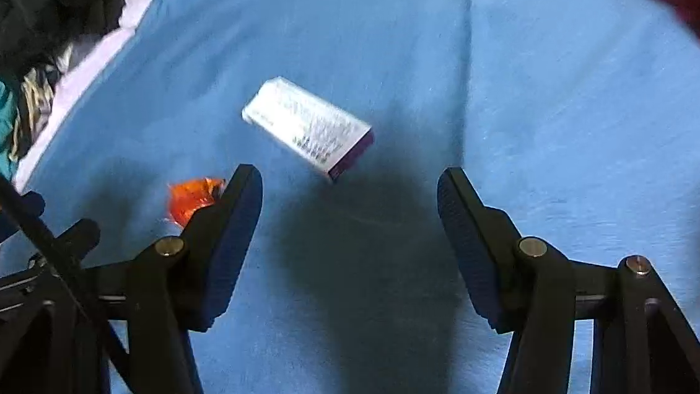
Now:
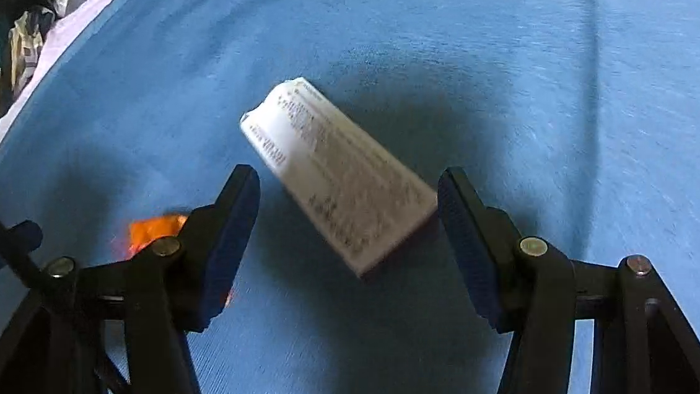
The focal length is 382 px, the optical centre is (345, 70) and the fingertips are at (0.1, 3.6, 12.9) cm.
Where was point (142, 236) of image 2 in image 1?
[182, 193]
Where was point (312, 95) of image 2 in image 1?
[290, 86]
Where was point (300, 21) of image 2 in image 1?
[273, 49]
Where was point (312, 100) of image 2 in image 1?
[291, 88]
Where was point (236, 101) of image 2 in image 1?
[237, 106]
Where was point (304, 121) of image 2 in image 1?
[289, 102]
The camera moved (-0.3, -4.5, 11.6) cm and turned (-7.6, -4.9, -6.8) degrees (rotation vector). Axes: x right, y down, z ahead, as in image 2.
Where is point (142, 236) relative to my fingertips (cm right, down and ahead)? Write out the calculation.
Same point in image 1: (182, 193)
Lens distortion: too large to triangulate
Depth ≈ 17.0 cm
Right of the camera ≈ -10.9 cm
Down from the camera ≈ 8.9 cm
From the fingertips = (right, down, depth) - fingertips = (-10.9, 8.9, 17.0) - (0.1, 3.6, 12.9) = (-11.0, 5.3, 4.1) cm
Between the fingers? no
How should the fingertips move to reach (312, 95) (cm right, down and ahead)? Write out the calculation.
Same point in image 1: (290, 86)
Lens distortion: small
Without the rotation = (290, 86) rotated by (7.6, 4.9, 6.8) degrees = (324, 31)
Parallax in y = 31 - 95 = -64 px
Pixels from centre = 31 - 70 = -39 px
Depth = (focal length × move down - pixels from centre × move ahead) / parallax = (382 × (-4.5) - (-39) × 11.6) / (-64) = (-1719 - (-452.4)) / (-64) = -1266.6 / (-64) = 19.8 cm
Right of the camera = (x - centre x) × depth / focal length = (312 - 345) × 19.8 / 382 = -1.7 cm
Down from the camera = (y - centre y) × depth / focal length = (95 - 70) × 19.8 / 382 = 1.3 cm
From the fingertips = (right, down, depth) - fingertips = (-1.7, 1.3, 19.8) - (0.1, 3.6, 12.9) = (-1.8, -2.3, 6.9) cm
Between the fingers? no
